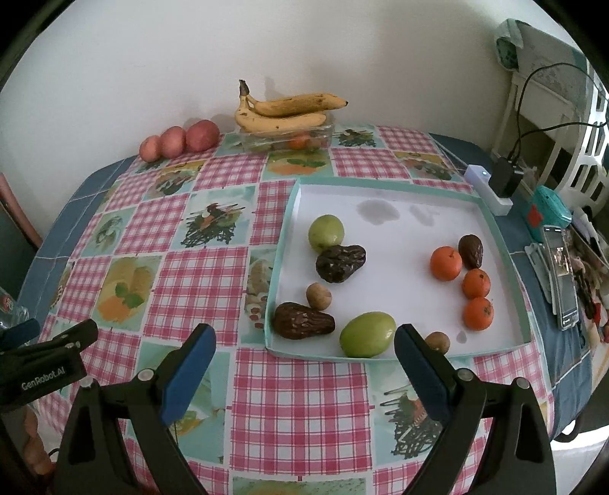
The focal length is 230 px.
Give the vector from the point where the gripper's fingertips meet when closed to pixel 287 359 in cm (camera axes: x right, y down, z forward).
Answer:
(-1.6, 5.6, 8.0)

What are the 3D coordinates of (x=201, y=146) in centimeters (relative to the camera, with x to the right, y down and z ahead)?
(-23.0, -26.3, 44.9)

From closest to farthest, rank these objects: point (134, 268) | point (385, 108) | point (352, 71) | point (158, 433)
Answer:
point (158, 433)
point (134, 268)
point (352, 71)
point (385, 108)

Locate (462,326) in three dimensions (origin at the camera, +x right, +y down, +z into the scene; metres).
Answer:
(0.177, 0.072, 0.208)

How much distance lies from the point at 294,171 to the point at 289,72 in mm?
284

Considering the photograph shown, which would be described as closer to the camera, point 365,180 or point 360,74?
point 365,180

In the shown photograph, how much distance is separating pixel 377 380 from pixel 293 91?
574 mm

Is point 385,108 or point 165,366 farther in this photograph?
point 385,108

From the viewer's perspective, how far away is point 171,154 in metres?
0.45

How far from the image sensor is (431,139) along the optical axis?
450mm

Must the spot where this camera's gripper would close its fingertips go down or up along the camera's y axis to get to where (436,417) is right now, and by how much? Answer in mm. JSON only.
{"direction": "down", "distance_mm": 19}

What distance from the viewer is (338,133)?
0.47m

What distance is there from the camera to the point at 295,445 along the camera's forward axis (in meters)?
0.16

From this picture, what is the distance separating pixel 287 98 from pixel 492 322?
1.628 ft

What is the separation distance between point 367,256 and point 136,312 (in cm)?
30.1

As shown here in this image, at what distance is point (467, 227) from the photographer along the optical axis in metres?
0.29

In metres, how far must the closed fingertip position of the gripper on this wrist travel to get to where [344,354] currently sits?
0.10

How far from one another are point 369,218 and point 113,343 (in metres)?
0.38

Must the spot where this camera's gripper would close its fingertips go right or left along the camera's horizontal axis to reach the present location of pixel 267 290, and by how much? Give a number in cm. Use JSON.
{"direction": "left", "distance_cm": 4.0}

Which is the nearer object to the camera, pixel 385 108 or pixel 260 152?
pixel 260 152

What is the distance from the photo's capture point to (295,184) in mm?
306

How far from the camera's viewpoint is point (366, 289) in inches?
9.57

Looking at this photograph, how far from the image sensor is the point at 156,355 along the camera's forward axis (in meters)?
0.21

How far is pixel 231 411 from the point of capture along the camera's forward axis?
178mm

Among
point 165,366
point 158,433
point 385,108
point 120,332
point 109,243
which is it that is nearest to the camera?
point 158,433

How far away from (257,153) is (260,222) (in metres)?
0.20

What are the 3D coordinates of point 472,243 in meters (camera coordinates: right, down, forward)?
(0.211, -0.022, 0.234)
